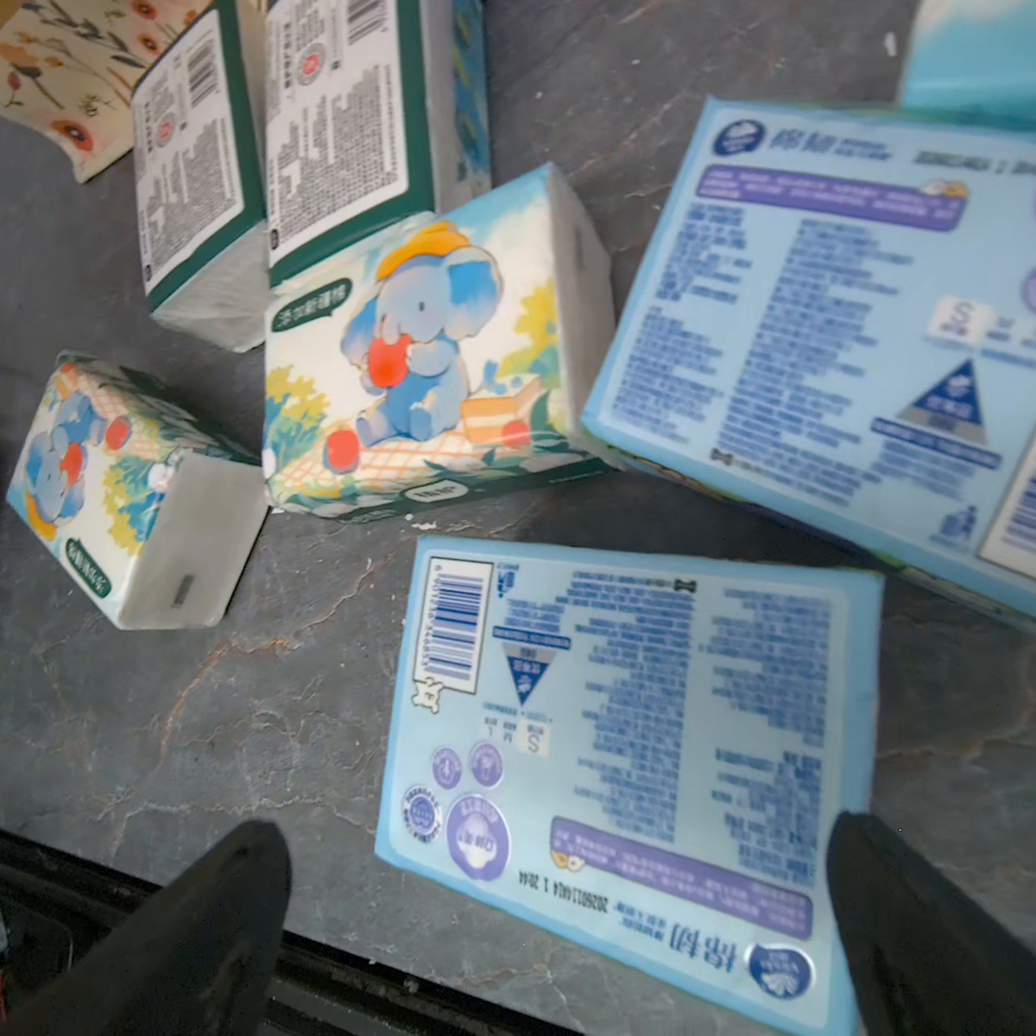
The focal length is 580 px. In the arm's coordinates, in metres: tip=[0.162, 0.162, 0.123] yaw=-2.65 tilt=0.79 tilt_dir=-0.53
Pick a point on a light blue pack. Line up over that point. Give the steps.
Light blue pack: pixel (628, 764)
Spot straight below the gripper: (667, 773)
Error right in the picture ≈ -0.009 m
Error up in the picture ≈ 0.002 m
Picture right, in the arm's axes = (cos(yaw), sin(yaw)) = (cos(-2.65), sin(-2.65)) = (-0.882, -0.472)
Picture up, in the arm's axes = (-sin(yaw), cos(yaw)) = (0.472, -0.882)
Move = error right · picture right + error up · picture up = -0.009 · (-0.882, -0.472) + 0.002 · (0.472, -0.882) = (0.009, 0.002) m
Goal = tip + move = (0.162, 0.162) + (0.009, 0.002) = (0.171, 0.164) m
Distance to move = √(0.009² + 0.002²) = 0.009 m
Lined up already (within 0.02 m)? 0.009 < 0.02, so yes
